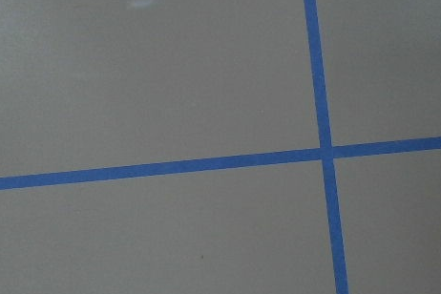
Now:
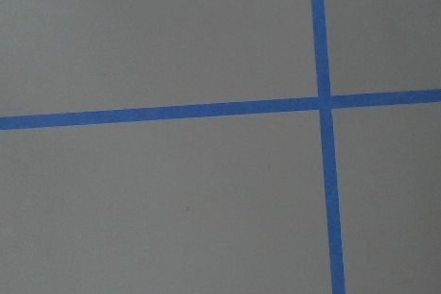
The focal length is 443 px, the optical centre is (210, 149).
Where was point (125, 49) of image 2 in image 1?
[140, 108]
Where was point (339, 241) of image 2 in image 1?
[345, 284]
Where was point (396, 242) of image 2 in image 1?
[399, 283]
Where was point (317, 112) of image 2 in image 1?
[320, 162]
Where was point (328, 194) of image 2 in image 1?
[334, 239]
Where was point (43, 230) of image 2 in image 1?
[66, 280]
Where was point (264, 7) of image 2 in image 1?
[268, 66]
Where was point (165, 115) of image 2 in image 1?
[178, 169]
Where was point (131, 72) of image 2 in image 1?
[146, 129]
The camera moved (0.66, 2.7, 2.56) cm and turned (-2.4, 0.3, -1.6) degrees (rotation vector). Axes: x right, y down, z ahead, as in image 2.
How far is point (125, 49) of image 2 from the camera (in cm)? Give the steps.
In image 1: (140, 108)
Lens distortion: small
Corrected for the turn = (140, 108) rotated by (2.4, -0.3, 1.6) degrees = (139, 87)
Shift in y = 87 - 49 = 38 px
Pixels from centre = 87 - 149 = -62 px
Depth = (focal length * move down - pixels from centre * move ahead) / shift = (443 * 2.7 - (-62) * 2.56) / 38 = (1196.1 - (-158.72)) / 38 = 1354.82 / 38 = 35.7 cm
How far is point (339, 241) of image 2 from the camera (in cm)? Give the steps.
In image 1: (345, 284)
Lens distortion: small
Corrected for the turn = (345, 284) rotated by (2.4, -0.3, 1.6) degrees = (337, 267)
Shift in y = 267 - 241 = 26 px
Pixels from centre = 267 - 149 = 118 px
Depth = (focal length * move down - pixels from centre * move ahead) / shift = (443 * 2.7 - 118 * 2.56) / 26 = (1196.1 - 302.08) / 26 = 894.02 / 26 = 34.4 cm
